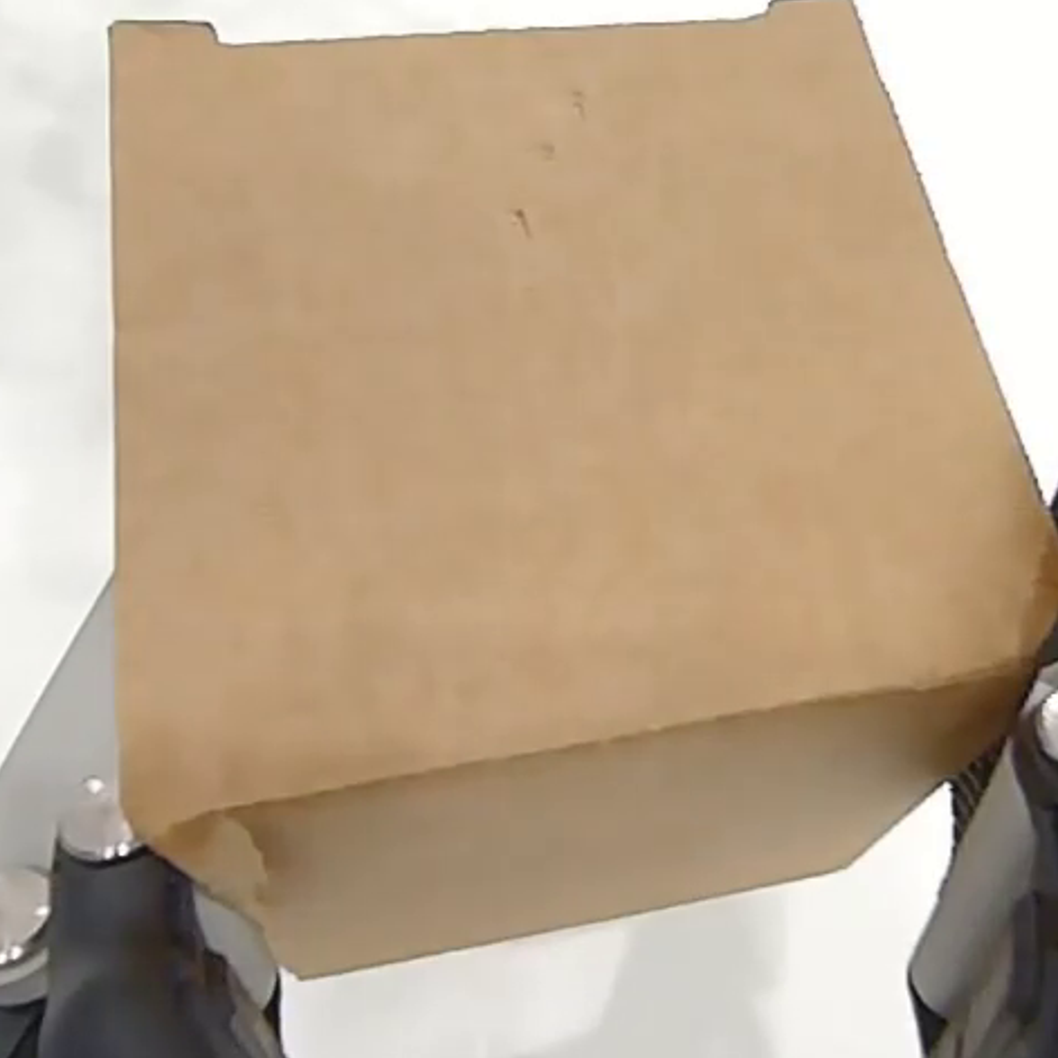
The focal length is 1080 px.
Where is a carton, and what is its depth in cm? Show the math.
Position in the image: (524, 360)
Opposite edges: (116, 503), (1029, 468)
Size in pixels = sqrt((1029 - 116)^2 + (503 - 468)^2) = 914 px
Physical size: about 7.8 cm
Depth = focal length * physical size / size in pixels = 1080 * 7.8 / 914 = 9.2 cm
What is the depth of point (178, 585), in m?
0.09
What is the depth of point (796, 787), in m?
0.11
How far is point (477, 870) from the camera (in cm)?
10.8
